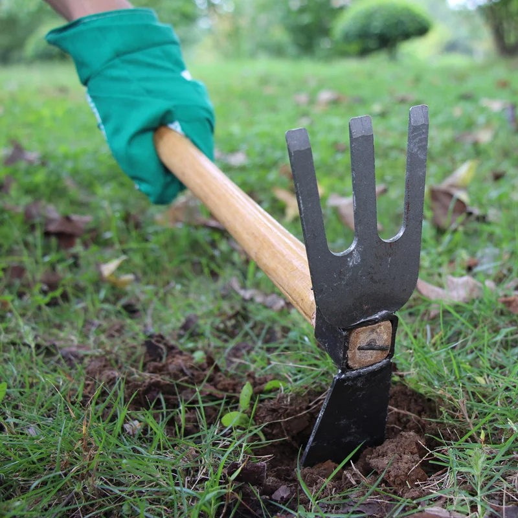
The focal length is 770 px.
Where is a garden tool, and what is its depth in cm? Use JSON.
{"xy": [326, 274], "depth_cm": 48.8}
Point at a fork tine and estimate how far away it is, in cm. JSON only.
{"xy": [416, 173], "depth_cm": 49.6}
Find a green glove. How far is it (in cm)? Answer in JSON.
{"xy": [137, 90], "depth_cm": 74.9}
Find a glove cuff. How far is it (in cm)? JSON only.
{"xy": [111, 39], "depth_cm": 73.5}
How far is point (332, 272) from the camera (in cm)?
48.9
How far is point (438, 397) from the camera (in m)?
0.57
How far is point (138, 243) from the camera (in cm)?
86.7
